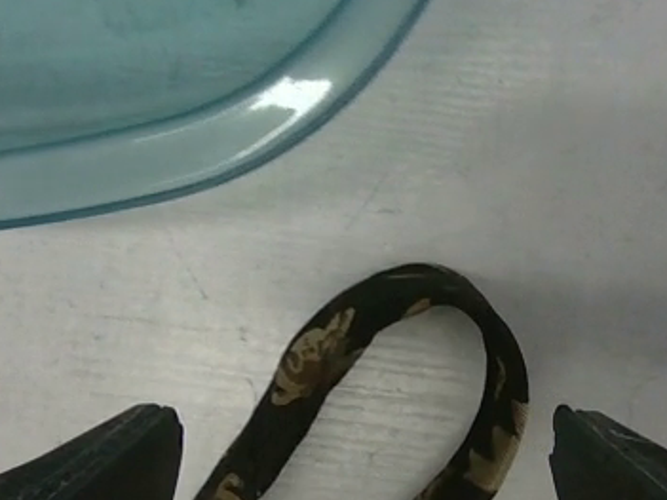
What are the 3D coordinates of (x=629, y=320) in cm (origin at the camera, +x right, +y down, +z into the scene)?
(8.4, 2.0, 20.7)

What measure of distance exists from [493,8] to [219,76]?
0.079m

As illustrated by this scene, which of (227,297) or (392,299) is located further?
(227,297)

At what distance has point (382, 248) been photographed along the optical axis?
0.218 metres

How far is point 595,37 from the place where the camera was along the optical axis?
198 mm

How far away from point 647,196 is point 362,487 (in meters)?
0.121

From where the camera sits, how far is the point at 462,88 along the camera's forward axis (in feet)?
0.681

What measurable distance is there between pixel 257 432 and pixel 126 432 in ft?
0.307

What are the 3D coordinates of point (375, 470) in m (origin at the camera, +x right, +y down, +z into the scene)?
(0.013, 0.069, 0.229)

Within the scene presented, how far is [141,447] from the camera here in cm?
11.9

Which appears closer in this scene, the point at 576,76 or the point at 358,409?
the point at 576,76

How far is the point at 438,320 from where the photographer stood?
219mm

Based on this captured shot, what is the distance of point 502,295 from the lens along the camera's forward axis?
0.214m

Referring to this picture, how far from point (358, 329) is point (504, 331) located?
0.135 ft

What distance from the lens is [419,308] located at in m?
0.201

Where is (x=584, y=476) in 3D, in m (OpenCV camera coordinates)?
(0.041, 0.037, 0.120)

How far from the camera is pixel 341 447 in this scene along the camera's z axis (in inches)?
9.08

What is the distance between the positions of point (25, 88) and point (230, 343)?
9.9 centimetres

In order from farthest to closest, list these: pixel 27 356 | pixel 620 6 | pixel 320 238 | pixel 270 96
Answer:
pixel 27 356 > pixel 320 238 > pixel 620 6 > pixel 270 96

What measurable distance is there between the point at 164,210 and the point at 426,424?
103 mm

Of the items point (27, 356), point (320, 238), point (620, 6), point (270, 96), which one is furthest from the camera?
point (27, 356)

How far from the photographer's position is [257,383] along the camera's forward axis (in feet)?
0.764

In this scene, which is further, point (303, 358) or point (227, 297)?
point (227, 297)
